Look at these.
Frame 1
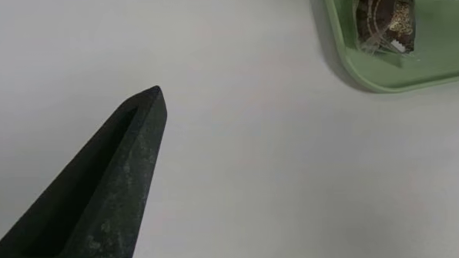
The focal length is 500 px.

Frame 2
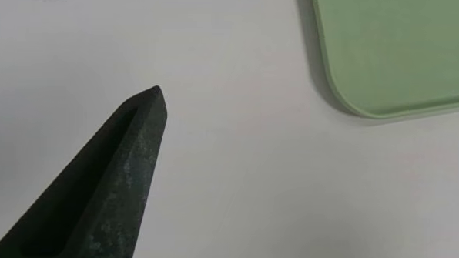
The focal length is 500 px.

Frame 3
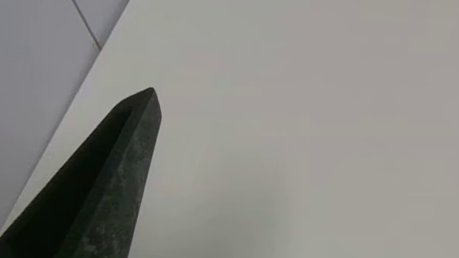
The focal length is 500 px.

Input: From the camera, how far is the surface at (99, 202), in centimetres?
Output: 8.8 cm
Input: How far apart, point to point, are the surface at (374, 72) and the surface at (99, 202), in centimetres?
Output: 30.7 cm
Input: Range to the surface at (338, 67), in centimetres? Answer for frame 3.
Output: 36.8 cm
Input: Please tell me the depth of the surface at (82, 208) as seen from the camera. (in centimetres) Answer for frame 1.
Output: 9.1 cm
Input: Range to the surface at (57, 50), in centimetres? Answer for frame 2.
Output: 28.2 cm
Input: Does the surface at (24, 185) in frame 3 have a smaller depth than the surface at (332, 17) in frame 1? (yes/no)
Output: no
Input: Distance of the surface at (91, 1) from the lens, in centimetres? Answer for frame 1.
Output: 29.4 cm
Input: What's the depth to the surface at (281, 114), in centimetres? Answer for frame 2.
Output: 30.4 cm
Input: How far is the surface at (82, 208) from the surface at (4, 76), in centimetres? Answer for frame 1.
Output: 21.4 cm
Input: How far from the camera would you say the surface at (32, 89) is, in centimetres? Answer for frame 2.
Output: 27.8 cm
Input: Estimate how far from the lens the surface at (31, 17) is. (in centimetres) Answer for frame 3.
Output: 34.1 cm
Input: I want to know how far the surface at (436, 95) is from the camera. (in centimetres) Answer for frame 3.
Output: 34.3 cm
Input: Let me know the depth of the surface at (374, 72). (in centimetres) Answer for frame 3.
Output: 36.1 cm
